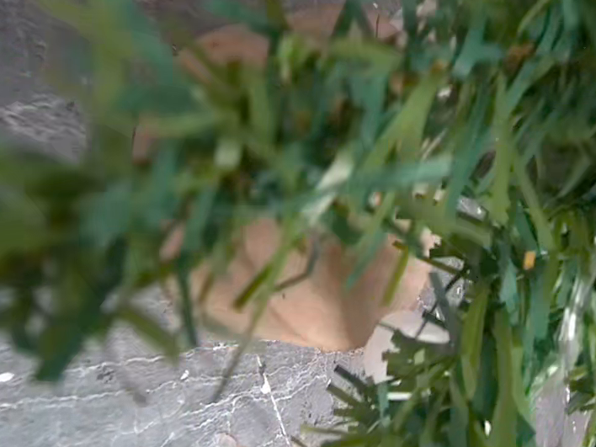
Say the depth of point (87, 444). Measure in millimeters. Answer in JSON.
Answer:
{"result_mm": 190}
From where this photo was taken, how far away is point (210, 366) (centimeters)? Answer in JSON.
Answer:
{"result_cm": 21.7}
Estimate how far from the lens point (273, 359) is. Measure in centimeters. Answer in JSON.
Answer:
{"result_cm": 23.6}
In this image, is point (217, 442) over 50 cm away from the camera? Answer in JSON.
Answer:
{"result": false}
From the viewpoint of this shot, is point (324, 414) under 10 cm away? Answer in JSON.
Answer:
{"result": false}
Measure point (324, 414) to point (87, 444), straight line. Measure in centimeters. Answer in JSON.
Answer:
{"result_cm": 10.0}
